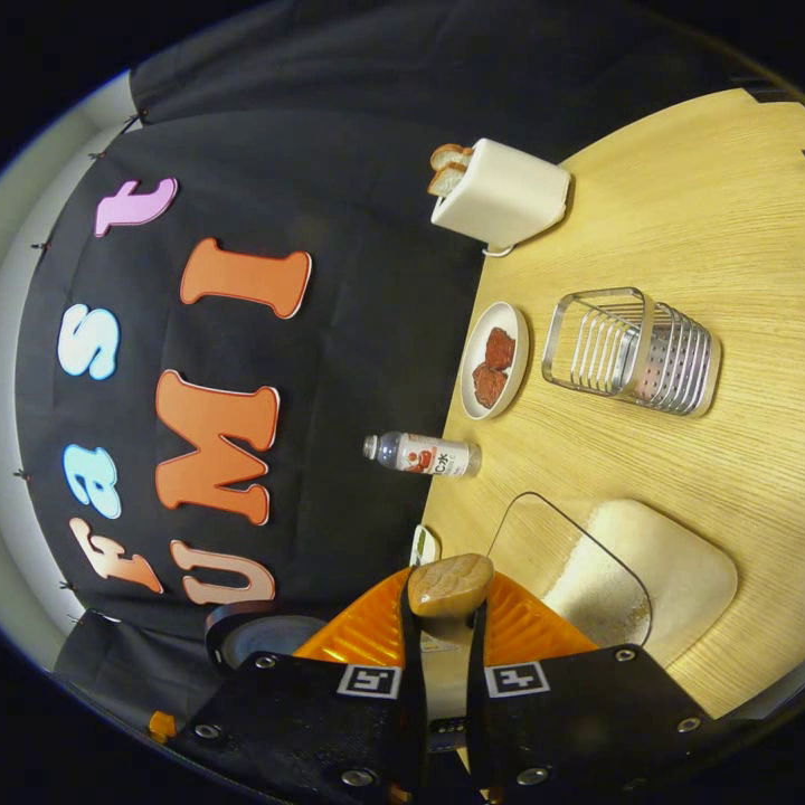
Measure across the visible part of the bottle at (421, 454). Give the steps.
Actual span: about 18.7 cm
Edges: (363, 446), (478, 462)
Span in the image = sqrt((478 - 363)^2 + (462 - 446)^2) = 116 px
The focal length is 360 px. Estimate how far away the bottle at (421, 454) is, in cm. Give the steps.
Distance = focal length * actual span / span in the image = 360 * 18.7 / 116 = 58.0 cm
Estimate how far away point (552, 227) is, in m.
0.442
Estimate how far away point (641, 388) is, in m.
0.195
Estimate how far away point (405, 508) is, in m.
0.855
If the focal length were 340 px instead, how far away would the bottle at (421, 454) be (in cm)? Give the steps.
Distance = focal length * actual span / span in the image = 340 * 18.7 / 116 = 54.8 cm
